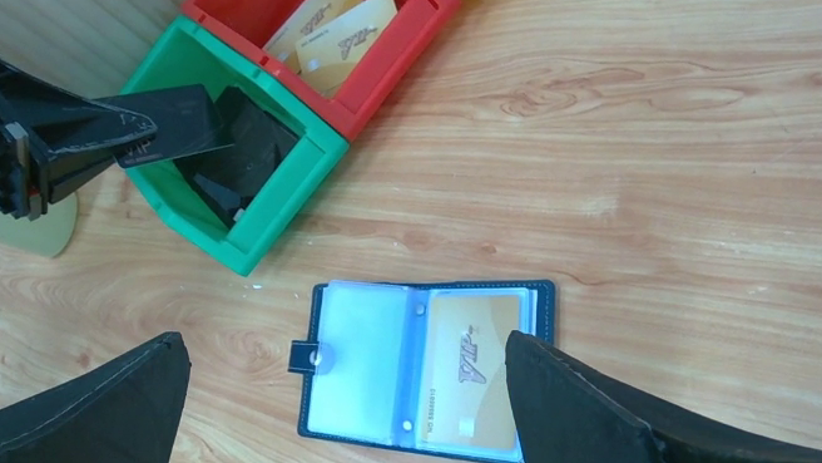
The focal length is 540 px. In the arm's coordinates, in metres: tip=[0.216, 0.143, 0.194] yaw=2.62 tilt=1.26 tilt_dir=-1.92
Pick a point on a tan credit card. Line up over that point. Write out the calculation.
Tan credit card: pixel (466, 413)
Going straight down, the gripper lands at: (487, 410)
Offset right in the image ≈ -0.012 m
Offset up in the image ≈ -0.001 m
Image right, in the arm's axes = (cos(yaw), sin(yaw)) = (cos(2.62), sin(2.62)) = (-0.867, 0.498)
Image up, in the arm's axes = (-sin(yaw), cos(yaw)) = (-0.498, -0.867)
Move = offset right × image right + offset up × image up = -0.012 × (-0.867, 0.498) + (-0.001) × (-0.498, -0.867) = (0.011, -0.005) m
New position = tip + move = (0.216, 0.143) + (0.011, -0.005) = (0.227, 0.138) m
Length of the move = √(0.011² + (-0.005)²) = 0.012 m
Lined up before moving (within 0.02 m)? 0.012 < 0.02, so yes
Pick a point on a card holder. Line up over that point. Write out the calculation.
Card holder: pixel (400, 394)
Going straight down, the gripper lands at: (487, 410)
Offset right in the image ≈ -0.052 m
Offset up in the image ≈ 0.012 m
Image right, in the arm's axes = (cos(yaw), sin(yaw)) = (cos(2.62), sin(2.62)) = (-0.867, 0.498)
Image up, in the arm's axes = (-sin(yaw), cos(yaw)) = (-0.498, -0.867)
Move = offset right × image right + offset up × image up = -0.052 × (-0.867, 0.498) + 0.012 × (-0.498, -0.867) = (0.039, -0.036) m
New position = tip + move = (0.216, 0.143) + (0.039, -0.036) = (0.255, 0.107) m
Length of the move = √(0.039² + (-0.036)²) = 0.053 m
Lined up before moving (within 0.02 m)? 0.053 ≥ 0.02, so no
